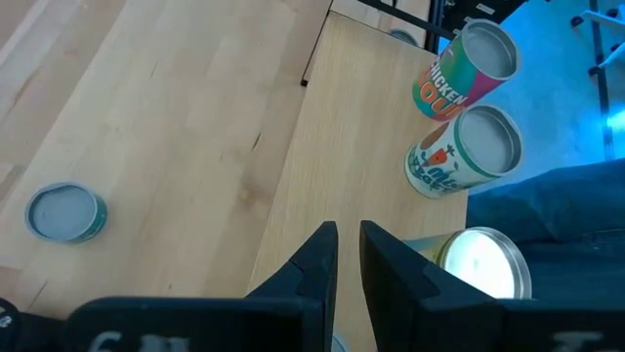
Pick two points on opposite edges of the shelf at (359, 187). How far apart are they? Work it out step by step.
Real size ≈ 19.2 cm
Edge pixels: (284, 165), (464, 218)
Size in pixels = sqrt((464 - 284)^2 + (218 - 165)^2) = 188 px
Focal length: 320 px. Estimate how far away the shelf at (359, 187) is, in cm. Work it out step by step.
Distance = focal length * real size / size in pixels = 320 * 19.2 / 188 = 32.7 cm
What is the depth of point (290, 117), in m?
0.47
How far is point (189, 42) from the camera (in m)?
0.46
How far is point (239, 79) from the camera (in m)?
0.47
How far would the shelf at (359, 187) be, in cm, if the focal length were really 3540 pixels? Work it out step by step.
Distance = focal length * real size / size in pixels = 3540 * 19.2 / 188 = 361.5 cm
